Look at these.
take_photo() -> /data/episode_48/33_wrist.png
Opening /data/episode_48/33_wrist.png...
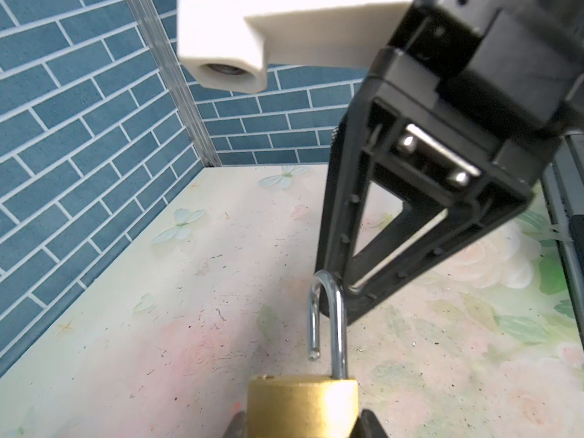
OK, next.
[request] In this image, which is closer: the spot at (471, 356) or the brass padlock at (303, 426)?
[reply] the brass padlock at (303, 426)
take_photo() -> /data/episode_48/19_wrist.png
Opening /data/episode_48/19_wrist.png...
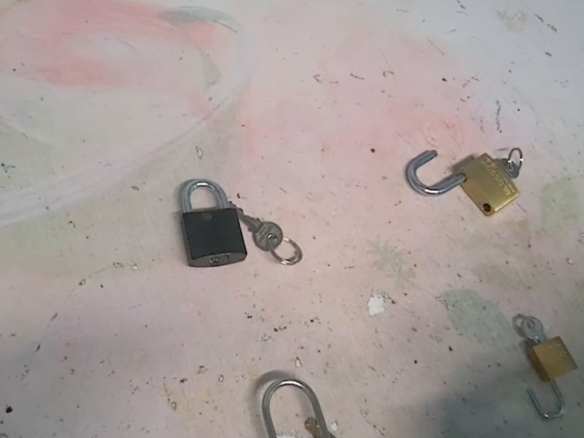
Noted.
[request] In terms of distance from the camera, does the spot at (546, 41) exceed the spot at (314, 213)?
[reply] yes
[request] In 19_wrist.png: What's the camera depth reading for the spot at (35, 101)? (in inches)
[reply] 12.6 inches
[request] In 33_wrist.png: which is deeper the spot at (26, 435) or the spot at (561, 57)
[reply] the spot at (26, 435)
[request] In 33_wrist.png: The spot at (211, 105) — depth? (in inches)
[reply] 30.1 inches
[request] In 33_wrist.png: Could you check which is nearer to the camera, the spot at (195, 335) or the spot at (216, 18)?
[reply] the spot at (216, 18)
